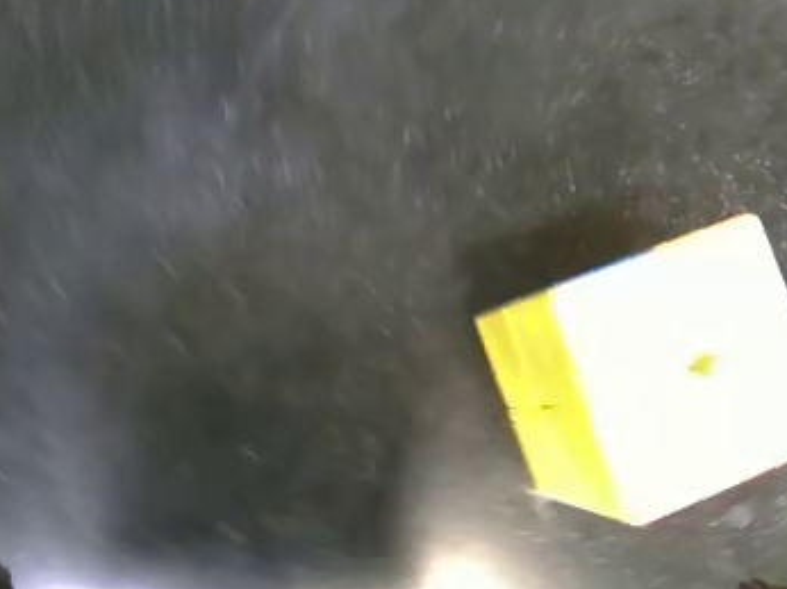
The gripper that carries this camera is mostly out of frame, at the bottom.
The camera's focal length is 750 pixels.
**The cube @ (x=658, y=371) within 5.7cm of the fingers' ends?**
No

